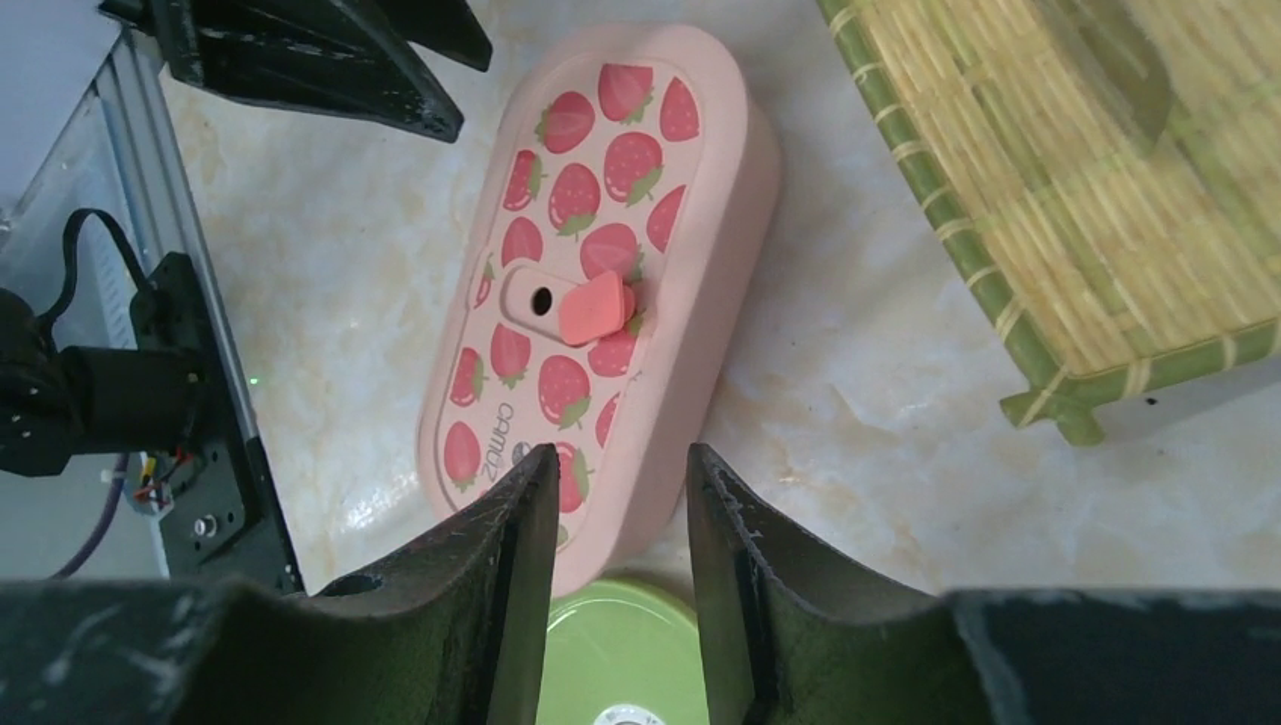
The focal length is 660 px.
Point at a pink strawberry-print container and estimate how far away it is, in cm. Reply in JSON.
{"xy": [629, 189], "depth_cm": 20.1}
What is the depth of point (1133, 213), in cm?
17.3
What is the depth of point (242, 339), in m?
0.40
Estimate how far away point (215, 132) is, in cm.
43.3
